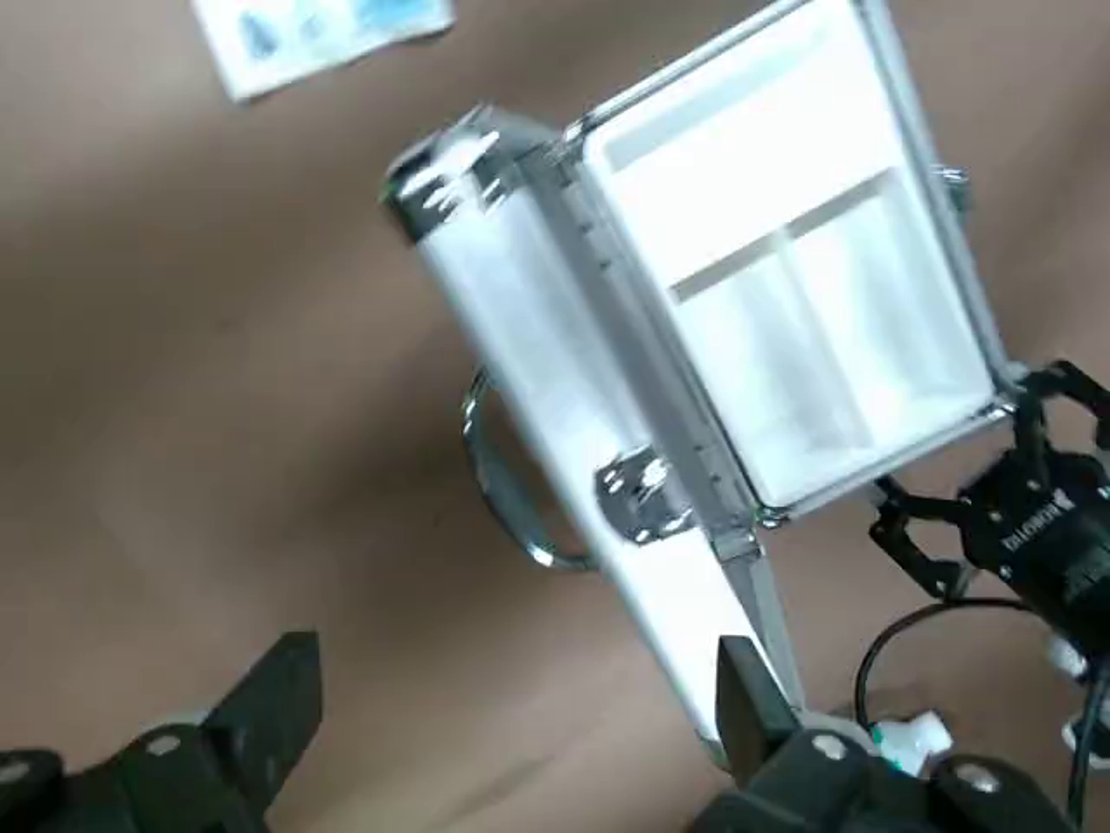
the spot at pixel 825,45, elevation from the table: 109 mm.
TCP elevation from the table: 338 mm.
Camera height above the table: 473 mm.
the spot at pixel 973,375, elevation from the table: 115 mm.
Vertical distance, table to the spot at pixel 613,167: 109 mm.
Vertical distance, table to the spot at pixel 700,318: 106 mm.
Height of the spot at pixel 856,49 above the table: 112 mm.
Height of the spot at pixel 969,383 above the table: 114 mm.
